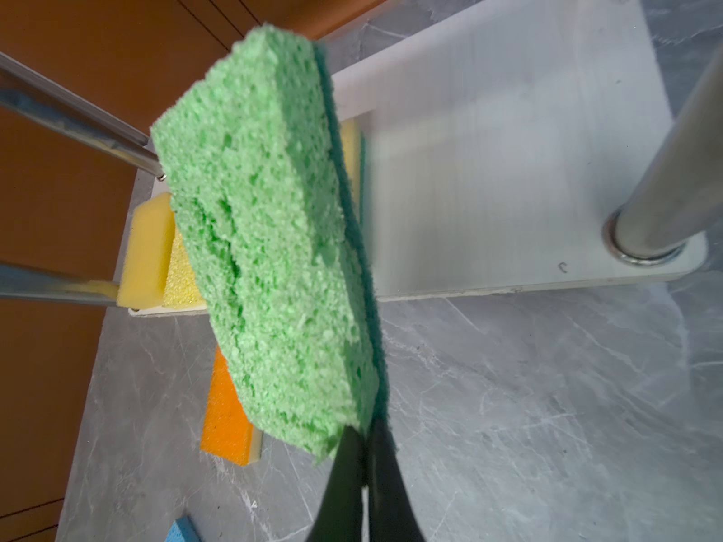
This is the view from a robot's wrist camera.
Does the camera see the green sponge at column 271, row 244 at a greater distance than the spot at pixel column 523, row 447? No
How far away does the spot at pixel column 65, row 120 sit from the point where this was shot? Roughly 31.6 centimeters from the viewpoint.
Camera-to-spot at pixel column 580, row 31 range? Looks like 17.6 centimeters.
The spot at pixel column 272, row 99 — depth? 6.9 centimeters.
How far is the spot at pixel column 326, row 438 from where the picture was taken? 9.6 centimeters from the camera.
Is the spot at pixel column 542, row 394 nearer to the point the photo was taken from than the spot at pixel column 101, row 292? Yes
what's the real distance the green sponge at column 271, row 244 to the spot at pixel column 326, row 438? Roughly 5.8 centimeters.
